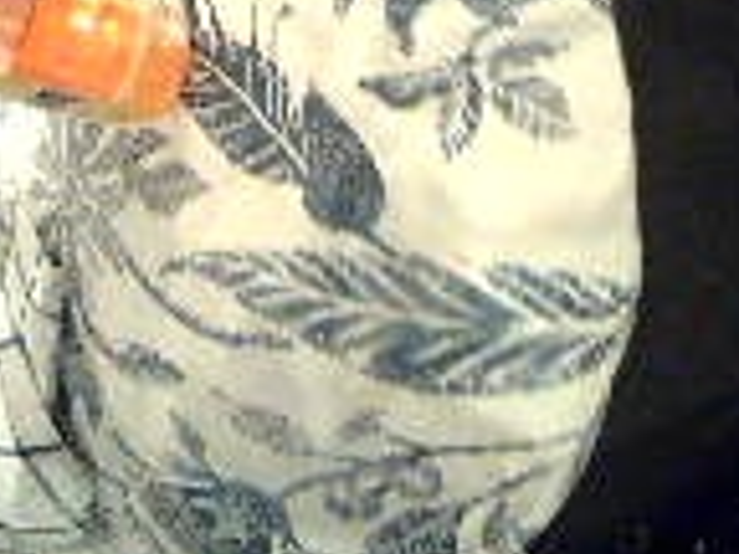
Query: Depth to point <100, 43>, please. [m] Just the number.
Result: 0.072
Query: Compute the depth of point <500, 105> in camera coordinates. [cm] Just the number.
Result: 7.7
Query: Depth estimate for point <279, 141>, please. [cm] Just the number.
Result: 9.8
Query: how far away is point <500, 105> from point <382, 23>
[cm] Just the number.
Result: 3.6
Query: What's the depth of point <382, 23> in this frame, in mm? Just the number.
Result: 80
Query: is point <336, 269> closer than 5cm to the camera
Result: no
